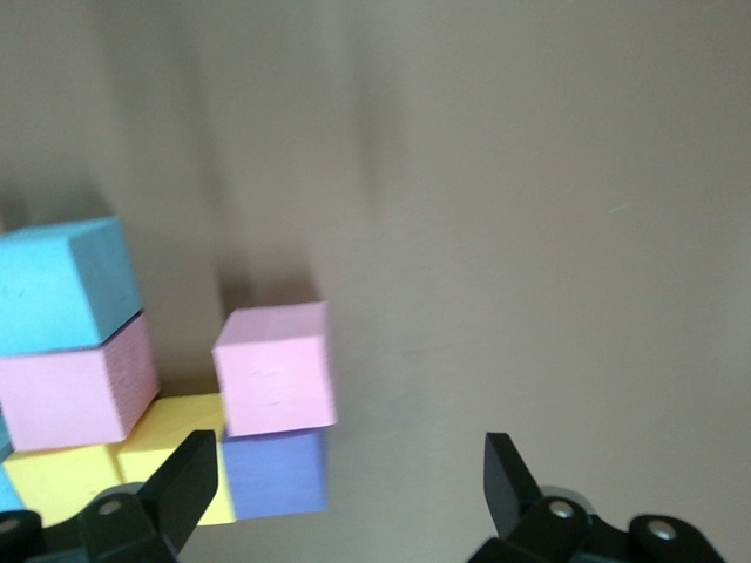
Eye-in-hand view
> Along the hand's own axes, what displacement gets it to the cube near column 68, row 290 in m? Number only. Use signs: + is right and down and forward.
(-0.156, -0.053, +0.082)
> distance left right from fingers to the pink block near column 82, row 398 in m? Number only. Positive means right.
-0.159
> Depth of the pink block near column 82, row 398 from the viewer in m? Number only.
0.257
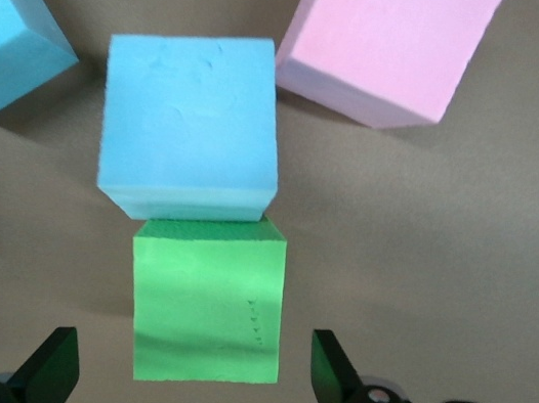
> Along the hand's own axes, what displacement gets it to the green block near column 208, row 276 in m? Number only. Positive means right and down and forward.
(+0.006, -0.036, -0.016)
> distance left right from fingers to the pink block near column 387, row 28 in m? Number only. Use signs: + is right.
+0.071
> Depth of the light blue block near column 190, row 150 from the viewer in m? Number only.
0.136
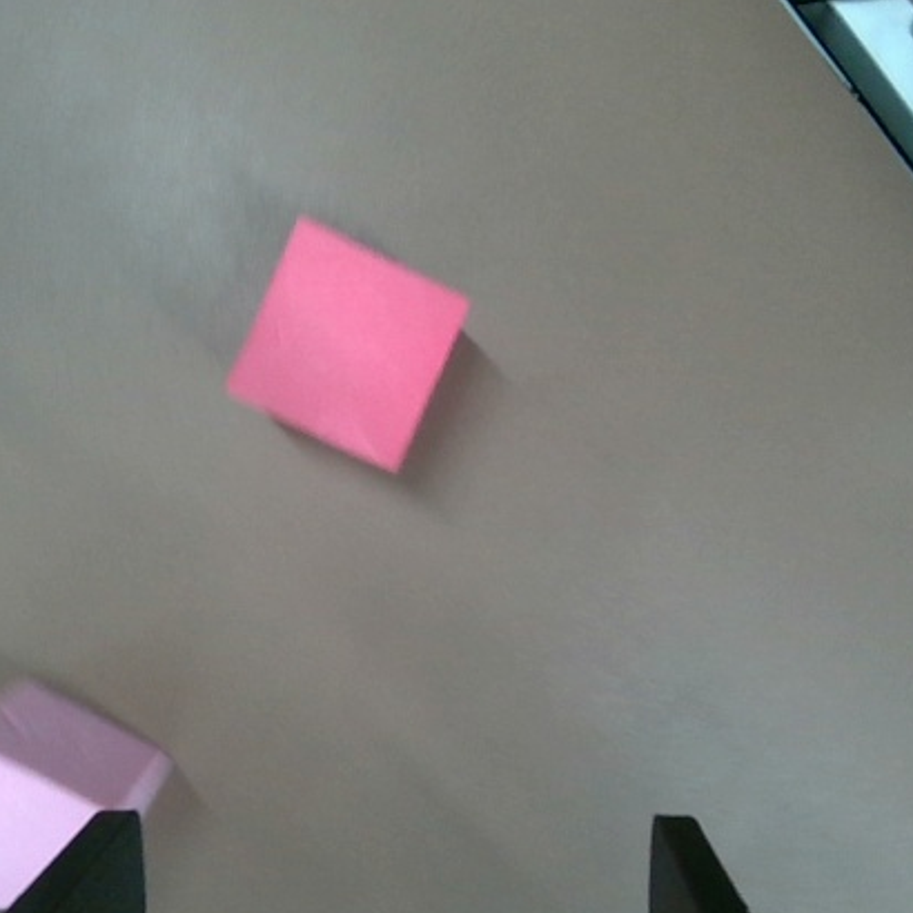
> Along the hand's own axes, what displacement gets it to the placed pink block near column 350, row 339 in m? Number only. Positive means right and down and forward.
(-0.021, -0.114, +0.116)
